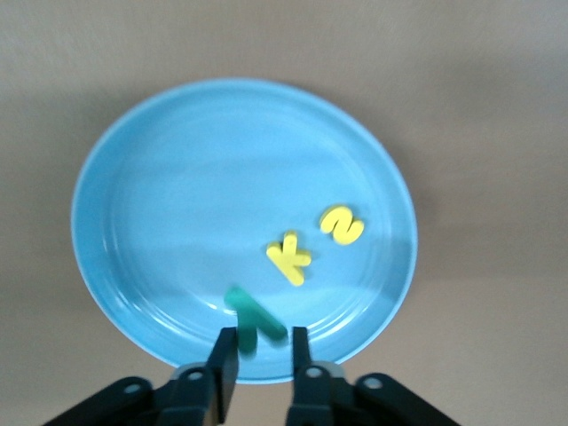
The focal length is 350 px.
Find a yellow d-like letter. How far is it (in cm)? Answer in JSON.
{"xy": [338, 221], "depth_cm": 20.5}
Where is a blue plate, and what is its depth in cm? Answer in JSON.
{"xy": [217, 166], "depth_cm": 19.6}
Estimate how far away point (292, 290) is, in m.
0.229
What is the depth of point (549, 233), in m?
0.215
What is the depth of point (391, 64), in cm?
17.8
